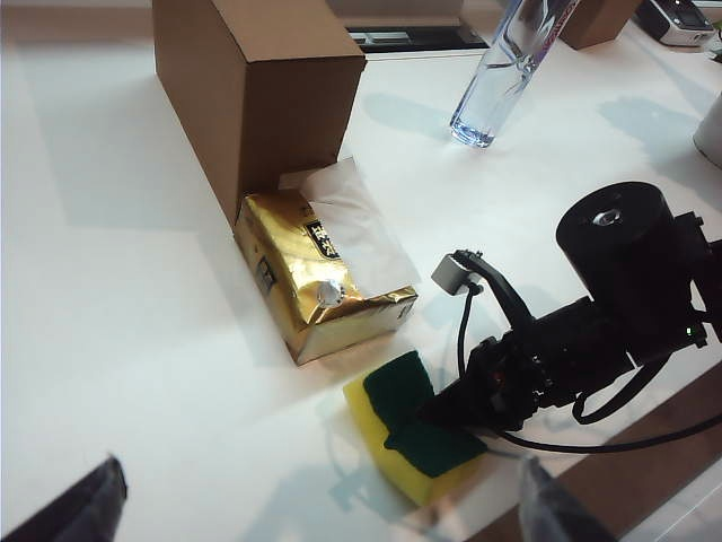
Where does the sponge sit, left or right, with respect to the gripper?
1. right 2. left
1
what depth is the tissue pack at (322,313) at
1. 30 inches 2. 15 inches 3. 10 inches 4. 21 inches
2
Checking: how far is the sponge from my camera right now?
1. 29 inches 2. 14 inches
2
